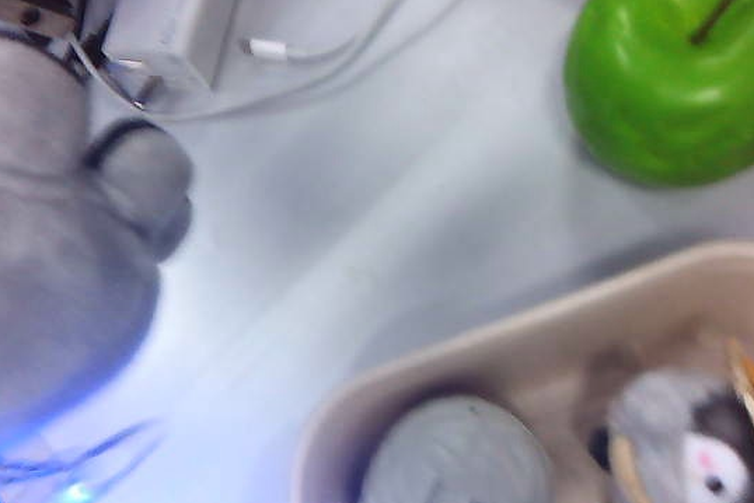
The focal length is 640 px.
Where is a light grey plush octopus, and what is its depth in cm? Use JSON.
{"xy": [41, 234], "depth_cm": 10.0}
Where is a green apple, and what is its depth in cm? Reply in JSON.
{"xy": [683, 73], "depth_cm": 19.0}
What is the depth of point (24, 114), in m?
0.09
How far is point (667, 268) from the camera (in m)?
0.20
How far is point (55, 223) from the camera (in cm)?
10.2
